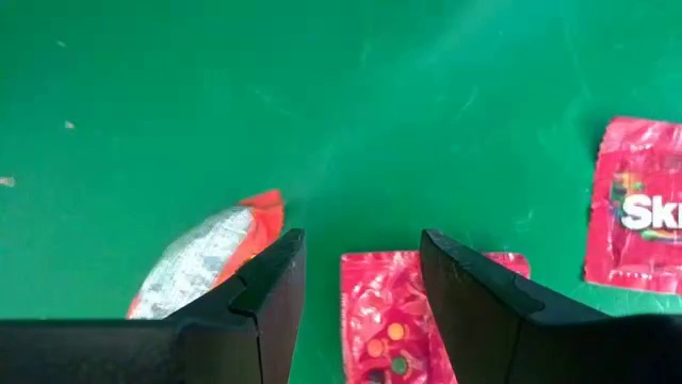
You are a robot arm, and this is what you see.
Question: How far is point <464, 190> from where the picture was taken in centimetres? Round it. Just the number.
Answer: 15

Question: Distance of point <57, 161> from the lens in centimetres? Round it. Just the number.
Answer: 15

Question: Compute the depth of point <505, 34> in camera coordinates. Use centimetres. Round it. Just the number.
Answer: 16

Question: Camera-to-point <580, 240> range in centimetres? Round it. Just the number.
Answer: 15

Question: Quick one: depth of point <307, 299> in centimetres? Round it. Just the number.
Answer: 14

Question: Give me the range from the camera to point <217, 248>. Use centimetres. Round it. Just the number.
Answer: 13

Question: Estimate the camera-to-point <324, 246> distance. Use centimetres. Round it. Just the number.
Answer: 15

